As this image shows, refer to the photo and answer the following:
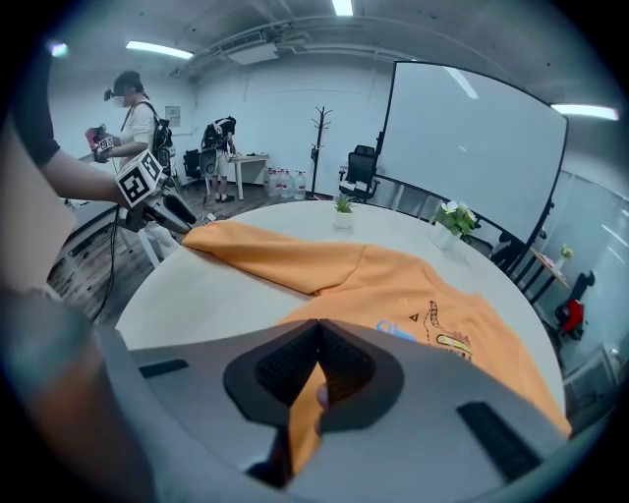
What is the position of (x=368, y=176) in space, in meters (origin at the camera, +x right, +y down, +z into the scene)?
(0.825, -1.227, 2.301)

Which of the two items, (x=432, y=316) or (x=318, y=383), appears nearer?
(x=318, y=383)

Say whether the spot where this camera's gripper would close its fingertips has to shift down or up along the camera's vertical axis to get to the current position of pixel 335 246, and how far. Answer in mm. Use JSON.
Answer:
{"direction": "up", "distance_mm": 57}

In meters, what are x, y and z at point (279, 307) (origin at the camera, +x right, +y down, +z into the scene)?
(-0.052, 0.079, 0.185)

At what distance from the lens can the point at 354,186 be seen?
218.8 cm

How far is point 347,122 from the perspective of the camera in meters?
2.17

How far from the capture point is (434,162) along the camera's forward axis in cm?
71.6

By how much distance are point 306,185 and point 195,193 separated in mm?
2613

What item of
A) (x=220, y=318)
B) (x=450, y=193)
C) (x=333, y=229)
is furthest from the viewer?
(x=450, y=193)

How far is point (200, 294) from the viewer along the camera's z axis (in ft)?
0.58

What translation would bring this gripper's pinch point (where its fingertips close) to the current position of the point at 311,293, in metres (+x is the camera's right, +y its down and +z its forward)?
(-0.005, 0.010, 0.098)

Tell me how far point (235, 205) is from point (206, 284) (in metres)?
2.61

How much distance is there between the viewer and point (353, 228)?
1.337ft

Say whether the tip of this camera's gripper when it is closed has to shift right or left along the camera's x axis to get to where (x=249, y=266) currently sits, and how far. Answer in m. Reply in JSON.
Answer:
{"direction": "left", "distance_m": 0.108}

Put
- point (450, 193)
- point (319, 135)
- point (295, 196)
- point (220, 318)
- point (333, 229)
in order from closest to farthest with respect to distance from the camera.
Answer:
point (220, 318) → point (333, 229) → point (450, 193) → point (319, 135) → point (295, 196)

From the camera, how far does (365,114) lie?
2.03 m

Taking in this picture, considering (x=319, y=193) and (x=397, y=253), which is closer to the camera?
(x=397, y=253)

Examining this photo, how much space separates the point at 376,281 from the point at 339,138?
2.99 meters

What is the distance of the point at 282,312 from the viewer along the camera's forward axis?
0.18 m

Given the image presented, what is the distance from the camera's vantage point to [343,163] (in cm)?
256.9

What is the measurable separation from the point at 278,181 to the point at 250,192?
2.487 ft

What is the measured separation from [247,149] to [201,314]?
12.688 ft

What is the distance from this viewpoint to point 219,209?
7.018 ft

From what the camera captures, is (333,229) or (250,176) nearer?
(333,229)

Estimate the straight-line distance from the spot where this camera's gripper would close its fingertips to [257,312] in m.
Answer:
0.10

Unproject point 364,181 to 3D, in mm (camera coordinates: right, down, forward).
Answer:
(763, -1150, 2343)

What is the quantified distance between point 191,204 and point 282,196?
180.6 cm
